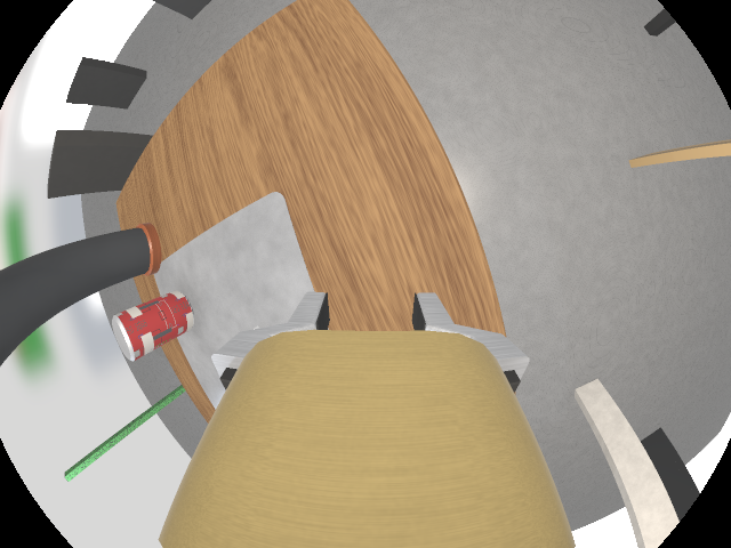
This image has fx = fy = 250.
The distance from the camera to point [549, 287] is 33.7 in.
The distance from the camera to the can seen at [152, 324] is 9.3 in.
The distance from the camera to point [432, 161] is 7.2 in.
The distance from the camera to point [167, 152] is 10.3 in.
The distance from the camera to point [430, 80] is 30.8 in.
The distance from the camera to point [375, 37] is 6.4 in.
